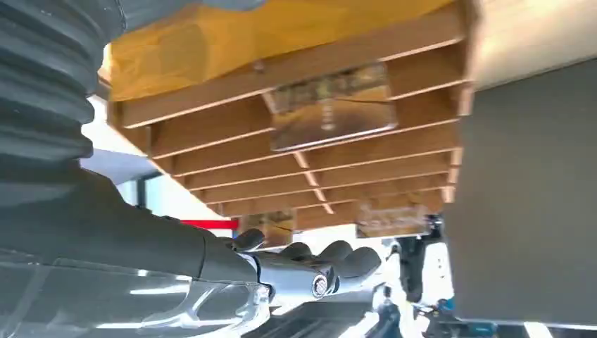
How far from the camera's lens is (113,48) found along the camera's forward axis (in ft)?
0.632

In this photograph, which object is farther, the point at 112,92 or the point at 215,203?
the point at 215,203

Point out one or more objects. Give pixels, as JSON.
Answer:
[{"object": "glossy card", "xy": [327, 112]}]

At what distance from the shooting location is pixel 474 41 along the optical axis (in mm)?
129

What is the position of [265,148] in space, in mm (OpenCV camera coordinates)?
(-23, -15, 204)

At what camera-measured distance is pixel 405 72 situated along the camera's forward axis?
15.6cm

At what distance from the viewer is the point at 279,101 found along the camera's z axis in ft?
0.494

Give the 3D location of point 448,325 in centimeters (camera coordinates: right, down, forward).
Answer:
(99.9, 103.1, 201.3)

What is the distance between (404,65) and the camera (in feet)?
0.515

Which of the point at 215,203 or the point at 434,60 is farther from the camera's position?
the point at 215,203

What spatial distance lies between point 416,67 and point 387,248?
6.230 feet

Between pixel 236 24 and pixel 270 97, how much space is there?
46 millimetres

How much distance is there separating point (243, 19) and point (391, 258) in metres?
1.937

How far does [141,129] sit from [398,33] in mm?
166

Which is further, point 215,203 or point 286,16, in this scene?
point 215,203

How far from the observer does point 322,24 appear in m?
0.149

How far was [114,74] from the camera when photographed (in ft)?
0.617

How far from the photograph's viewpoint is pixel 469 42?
0.132 meters
